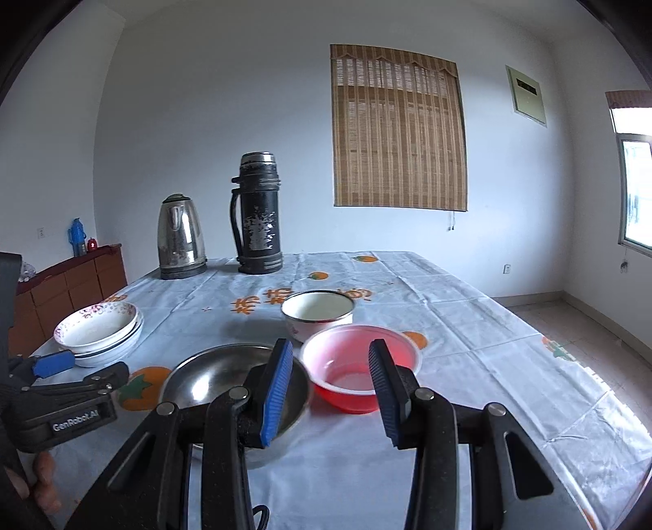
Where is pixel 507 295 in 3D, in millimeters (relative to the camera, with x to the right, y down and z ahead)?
(1912, 160, 2178)

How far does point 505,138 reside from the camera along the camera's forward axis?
5.553 ft

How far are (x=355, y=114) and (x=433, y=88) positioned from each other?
2.670ft

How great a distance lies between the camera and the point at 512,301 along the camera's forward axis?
7.194ft

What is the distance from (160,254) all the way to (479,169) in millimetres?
2409

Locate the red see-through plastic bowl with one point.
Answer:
(359,367)

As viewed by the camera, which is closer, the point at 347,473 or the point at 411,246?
the point at 347,473

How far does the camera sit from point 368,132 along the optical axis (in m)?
1.744

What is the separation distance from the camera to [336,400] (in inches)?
7.87

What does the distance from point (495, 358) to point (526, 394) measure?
0.081 metres

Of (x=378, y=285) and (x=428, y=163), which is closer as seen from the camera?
(x=378, y=285)

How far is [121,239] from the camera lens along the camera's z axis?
1.867 meters

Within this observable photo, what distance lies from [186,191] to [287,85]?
3.991ft

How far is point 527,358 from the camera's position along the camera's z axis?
0.263m

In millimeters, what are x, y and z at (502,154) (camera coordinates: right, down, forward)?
(1671, -1216, 1750)

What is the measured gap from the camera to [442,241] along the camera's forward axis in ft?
6.568

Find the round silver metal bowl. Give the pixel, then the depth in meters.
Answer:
(221, 369), 0.220 meters

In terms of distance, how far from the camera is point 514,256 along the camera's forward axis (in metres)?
2.059

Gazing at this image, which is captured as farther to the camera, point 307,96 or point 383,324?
point 307,96
